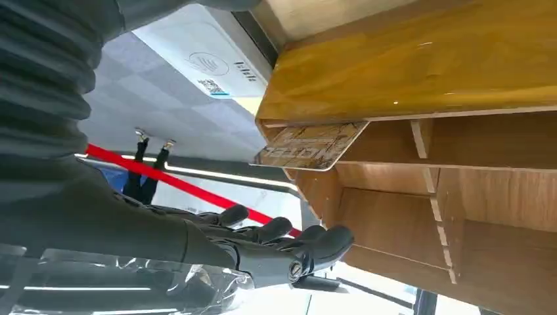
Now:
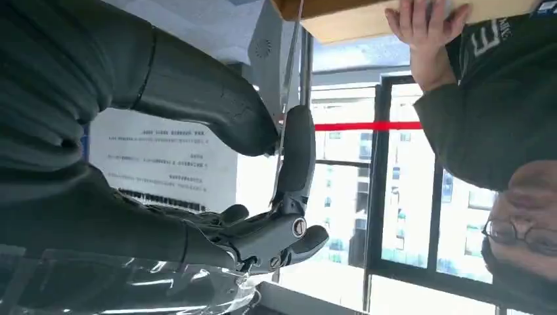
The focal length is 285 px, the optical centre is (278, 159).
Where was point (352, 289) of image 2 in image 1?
out of view
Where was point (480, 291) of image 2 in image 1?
out of view
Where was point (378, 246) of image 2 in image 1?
out of view
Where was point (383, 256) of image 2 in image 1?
out of view
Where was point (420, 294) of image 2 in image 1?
out of view
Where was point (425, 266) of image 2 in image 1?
out of view
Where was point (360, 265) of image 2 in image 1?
out of view
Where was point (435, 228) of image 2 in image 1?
out of view
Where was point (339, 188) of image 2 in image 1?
out of view
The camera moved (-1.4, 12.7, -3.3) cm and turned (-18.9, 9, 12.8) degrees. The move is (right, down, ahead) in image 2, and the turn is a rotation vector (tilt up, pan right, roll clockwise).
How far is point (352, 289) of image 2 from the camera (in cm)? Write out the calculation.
Same point in image 1: out of view, so can't triangulate
Depth by eye ≈ 368.2 cm
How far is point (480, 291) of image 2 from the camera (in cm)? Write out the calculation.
Same point in image 1: out of view, so can't triangulate
Depth by eye ≈ 296.2 cm
